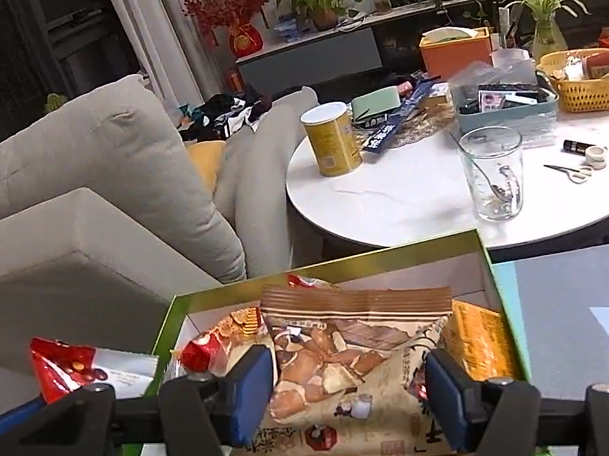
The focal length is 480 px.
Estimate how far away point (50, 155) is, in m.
0.450
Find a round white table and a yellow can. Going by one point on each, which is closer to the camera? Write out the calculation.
Round white table: at (408, 201), depth: about 73.6 cm
Yellow can: at (331, 140), depth: about 83.1 cm
Depths: 73.6 < 83.1
Closer to the camera: round white table
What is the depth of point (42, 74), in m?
1.476
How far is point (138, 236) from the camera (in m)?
0.487
